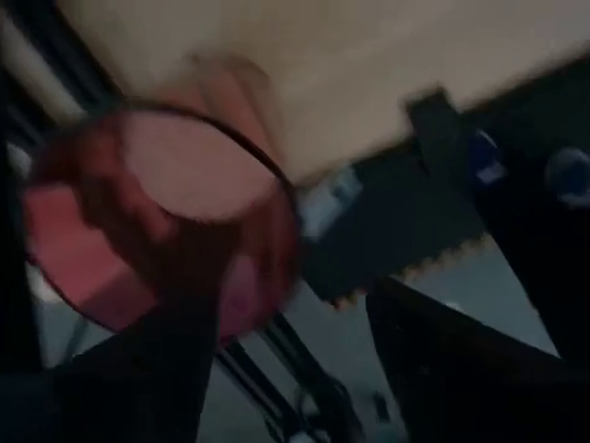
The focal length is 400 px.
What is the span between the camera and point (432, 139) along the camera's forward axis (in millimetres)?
267

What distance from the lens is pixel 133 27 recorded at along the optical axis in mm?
232

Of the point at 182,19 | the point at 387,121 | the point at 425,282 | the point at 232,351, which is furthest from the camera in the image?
the point at 232,351

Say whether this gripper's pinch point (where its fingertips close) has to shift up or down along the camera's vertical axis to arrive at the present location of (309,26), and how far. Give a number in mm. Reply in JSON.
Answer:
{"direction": "up", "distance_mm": 134}

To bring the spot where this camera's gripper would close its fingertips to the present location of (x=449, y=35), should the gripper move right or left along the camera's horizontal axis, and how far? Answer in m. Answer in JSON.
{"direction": "right", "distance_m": 0.088}

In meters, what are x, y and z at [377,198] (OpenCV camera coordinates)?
(0.059, -0.016, 0.295)

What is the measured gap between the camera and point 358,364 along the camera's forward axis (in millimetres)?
400

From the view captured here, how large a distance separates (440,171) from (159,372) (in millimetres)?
259

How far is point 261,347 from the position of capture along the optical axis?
14.83 inches

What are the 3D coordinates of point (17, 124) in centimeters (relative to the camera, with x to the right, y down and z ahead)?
(-18.4, -6.4, 24.8)

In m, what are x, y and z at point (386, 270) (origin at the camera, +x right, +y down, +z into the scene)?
(0.074, 0.040, 0.333)

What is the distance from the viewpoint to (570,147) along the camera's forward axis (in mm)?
275

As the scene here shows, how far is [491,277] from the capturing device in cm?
33.7

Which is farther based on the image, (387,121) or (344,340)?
(344,340)

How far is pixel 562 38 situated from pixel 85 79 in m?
0.282

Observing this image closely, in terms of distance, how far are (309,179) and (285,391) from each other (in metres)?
0.244

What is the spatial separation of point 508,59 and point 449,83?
0.112 ft

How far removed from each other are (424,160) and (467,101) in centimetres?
4.4

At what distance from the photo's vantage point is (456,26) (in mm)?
236

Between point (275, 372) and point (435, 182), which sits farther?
point (275, 372)

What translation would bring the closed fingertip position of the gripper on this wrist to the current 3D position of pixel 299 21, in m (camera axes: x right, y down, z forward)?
(0.001, -0.136, 0.123)

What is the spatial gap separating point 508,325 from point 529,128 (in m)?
0.182

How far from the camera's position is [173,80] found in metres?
0.249

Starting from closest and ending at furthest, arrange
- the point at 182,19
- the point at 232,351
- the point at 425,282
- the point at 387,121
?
the point at 182,19 < the point at 387,121 < the point at 425,282 < the point at 232,351

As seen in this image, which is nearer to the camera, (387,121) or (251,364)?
(387,121)

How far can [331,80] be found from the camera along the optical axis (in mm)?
251

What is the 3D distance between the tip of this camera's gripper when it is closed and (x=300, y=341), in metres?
0.286
